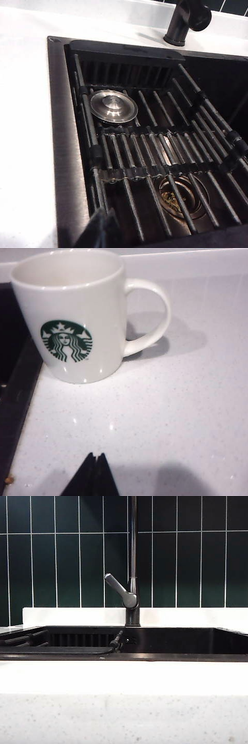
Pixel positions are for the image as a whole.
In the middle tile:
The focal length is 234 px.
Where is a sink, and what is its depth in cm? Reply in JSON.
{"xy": [1, 419], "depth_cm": 17.8}
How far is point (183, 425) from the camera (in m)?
0.174
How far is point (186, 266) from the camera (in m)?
0.419
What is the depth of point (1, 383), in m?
0.480
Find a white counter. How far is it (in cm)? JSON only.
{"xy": [186, 419], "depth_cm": 17.8}
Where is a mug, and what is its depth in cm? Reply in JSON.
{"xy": [75, 315], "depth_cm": 16.1}
